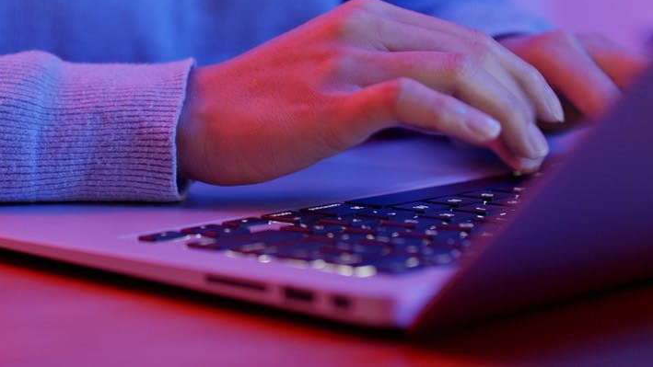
- Calculate the distance from the laptop keyboard seen at (365,230) to the spot at pixel (333,54).
- 7.7 in.
- Is the spot at pixel (333,54) at a shallower depth than the laptop keyboard? Return a boolean.
- False
- quick q: the spot at pixel (152,156) under 20 in from the cam? Return a boolean.
- False
